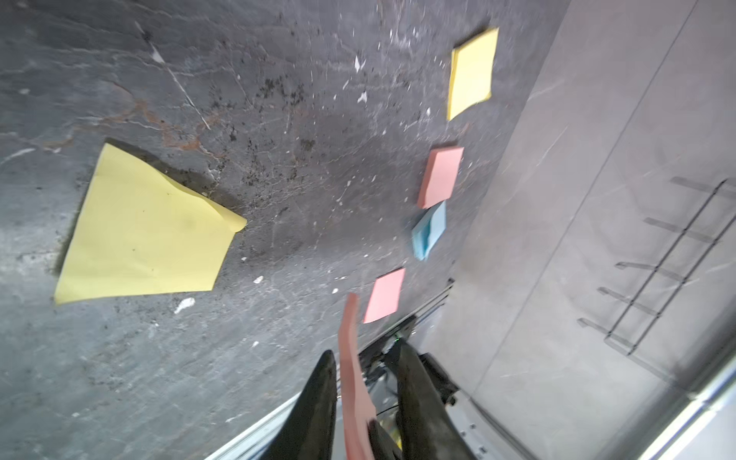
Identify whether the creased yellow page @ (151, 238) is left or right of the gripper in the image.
left

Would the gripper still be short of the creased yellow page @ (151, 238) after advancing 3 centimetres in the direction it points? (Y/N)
Y

